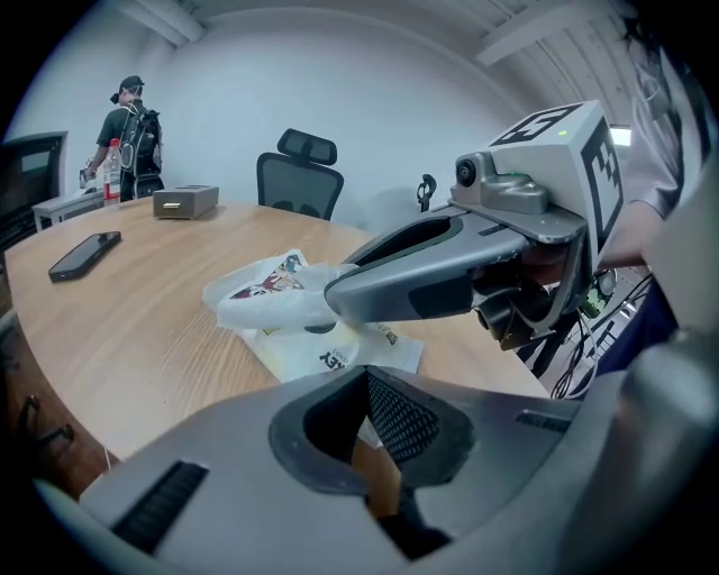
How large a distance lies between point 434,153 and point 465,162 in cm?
165.7

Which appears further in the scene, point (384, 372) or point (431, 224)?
point (431, 224)

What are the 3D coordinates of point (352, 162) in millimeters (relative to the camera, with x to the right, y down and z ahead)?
(-79, -1010, 1210)

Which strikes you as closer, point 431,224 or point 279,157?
point 431,224

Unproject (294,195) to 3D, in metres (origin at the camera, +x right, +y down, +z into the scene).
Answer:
(-0.389, -0.520, 0.881)

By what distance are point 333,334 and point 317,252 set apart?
26.0 cm

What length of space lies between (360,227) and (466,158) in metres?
1.471

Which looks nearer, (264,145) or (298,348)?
(298,348)

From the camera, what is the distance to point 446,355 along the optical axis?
0.579 ft

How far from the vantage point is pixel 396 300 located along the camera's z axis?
0.308ft

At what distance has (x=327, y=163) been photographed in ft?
2.926

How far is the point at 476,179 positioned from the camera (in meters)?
0.095

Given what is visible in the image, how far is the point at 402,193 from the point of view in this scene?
4.545 feet

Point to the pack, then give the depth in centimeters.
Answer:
[326,348], 10.1 centimeters

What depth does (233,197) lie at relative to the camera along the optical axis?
3.905ft

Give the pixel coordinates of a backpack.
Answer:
[129, 125]

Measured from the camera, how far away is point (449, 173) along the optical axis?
4.317ft

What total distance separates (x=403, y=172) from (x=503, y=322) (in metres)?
1.588

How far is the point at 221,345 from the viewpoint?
0.103 metres
